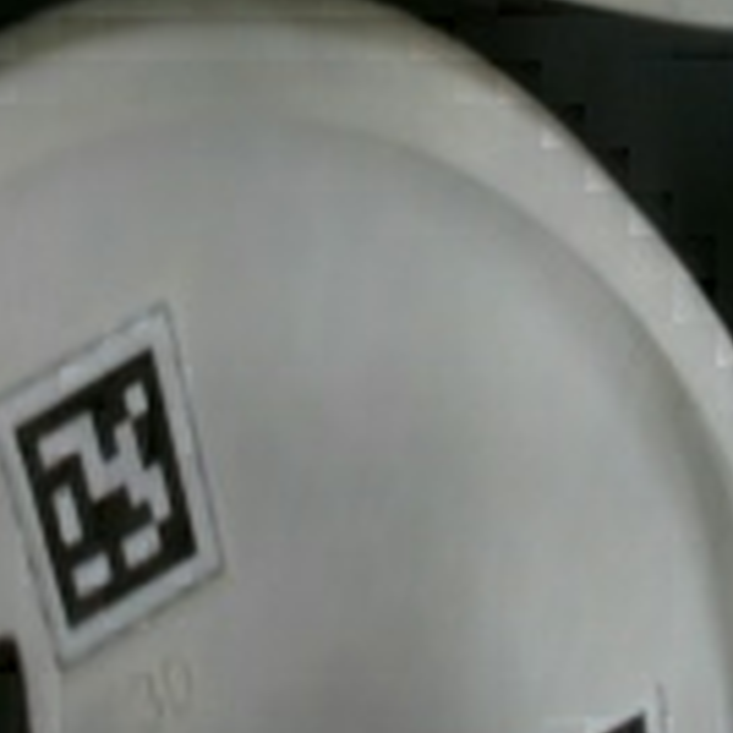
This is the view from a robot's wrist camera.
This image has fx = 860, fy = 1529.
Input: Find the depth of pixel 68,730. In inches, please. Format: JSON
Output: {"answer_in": 5.2}
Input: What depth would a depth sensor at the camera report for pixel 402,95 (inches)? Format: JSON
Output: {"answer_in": 4.1}
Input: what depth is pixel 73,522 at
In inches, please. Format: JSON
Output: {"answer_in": 4.9}
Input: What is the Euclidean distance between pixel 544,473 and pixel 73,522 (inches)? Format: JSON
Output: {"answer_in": 2.8}
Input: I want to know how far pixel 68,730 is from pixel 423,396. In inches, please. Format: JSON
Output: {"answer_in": 2.4}
